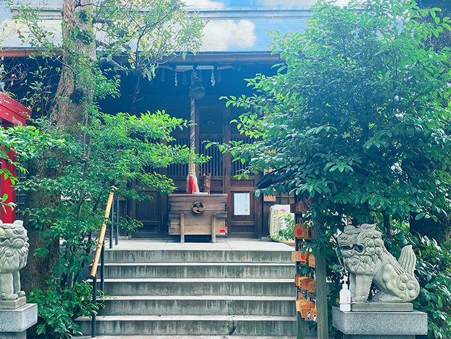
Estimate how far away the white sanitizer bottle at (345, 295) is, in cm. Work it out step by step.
Edge pixels: (345, 283), (345, 311)
Actual span ≈ 25.3 cm
Span in pixels = 311 - 283 = 28 px
Focal length ≈ 390 px
Distance from the camera = focal length * actual span / span in pixels = 390 * 25.3 / 28 = 352.4 cm
